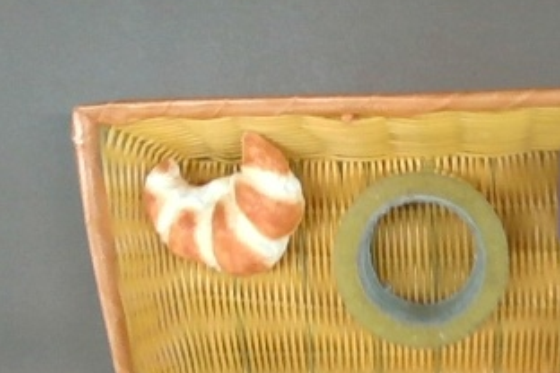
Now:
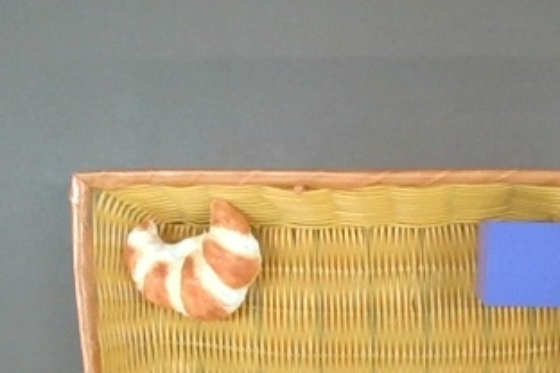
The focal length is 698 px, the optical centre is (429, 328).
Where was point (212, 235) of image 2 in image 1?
[245, 177]
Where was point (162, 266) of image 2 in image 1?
[189, 215]
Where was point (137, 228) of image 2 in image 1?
[156, 170]
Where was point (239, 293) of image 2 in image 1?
[280, 243]
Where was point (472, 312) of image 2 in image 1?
[553, 256]
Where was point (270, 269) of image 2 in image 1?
[314, 211]
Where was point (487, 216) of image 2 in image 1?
out of view
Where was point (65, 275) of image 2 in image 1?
[78, 222]
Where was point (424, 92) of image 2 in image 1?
out of view
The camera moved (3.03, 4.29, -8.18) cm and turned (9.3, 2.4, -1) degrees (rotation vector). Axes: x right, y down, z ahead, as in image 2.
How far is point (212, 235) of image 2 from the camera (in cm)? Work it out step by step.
In image 1: (245, 177)
Lens distortion: small
Corrected for the turn = (245, 177) rotated by (-9.3, -2.4, 1) degrees = (219, 288)
Shift in y = 288 − 235 = 53 px
Pixels from centre = 288 − 328 = -40 px
Depth = (focal length × move down − pixels from centre × move ahead) ÷ shift = (698 × 4.29 − (-40) × (-8.18)) ÷ 53 = (2994.42 − 327.2) ÷ 53 = 2667.22 ÷ 53 = 50.3 cm
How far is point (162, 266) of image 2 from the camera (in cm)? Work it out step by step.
In image 1: (189, 215)
Lens distortion: small
Corrected for the turn = (189, 215) rotated by (-9.3, -2.4, 1) degrees = (160, 324)
Shift in y = 324 − 266 = 58 px
Pixels from centre = 324 − 328 = -4 px
Depth = (focal length × move down − pixels from centre × move ahead) ÷ shift = (698 × 4.29 − (-4) × (-8.18)) ÷ 58 = (2994.42 − 32.72) ÷ 58 = 2961.7 ÷ 58 = 51.1 cm
